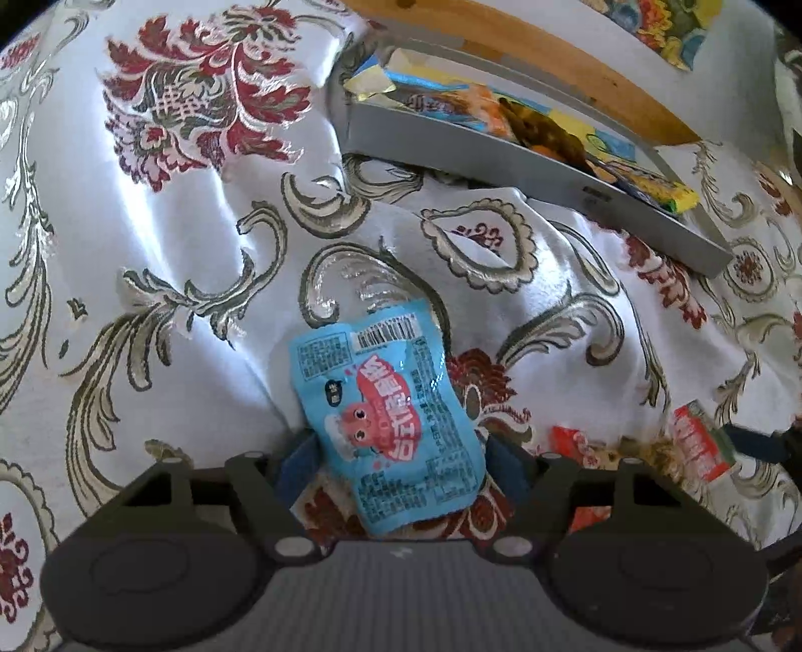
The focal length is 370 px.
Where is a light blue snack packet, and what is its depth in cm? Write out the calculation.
Position in the image: (391, 424)
Endpoints: (354, 323), (425, 518)
Span in pixels = √((425 − 354)² + (518 − 323)²) = 208 px
Actual span ≈ 8.4 cm
Depth = focal length × actual span ÷ span in pixels = 370 × 8.4 ÷ 208 = 14.9 cm
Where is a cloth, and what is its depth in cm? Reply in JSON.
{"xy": [188, 218], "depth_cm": 14.7}
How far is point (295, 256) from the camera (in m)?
0.160
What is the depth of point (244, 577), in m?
0.048
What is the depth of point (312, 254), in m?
0.159
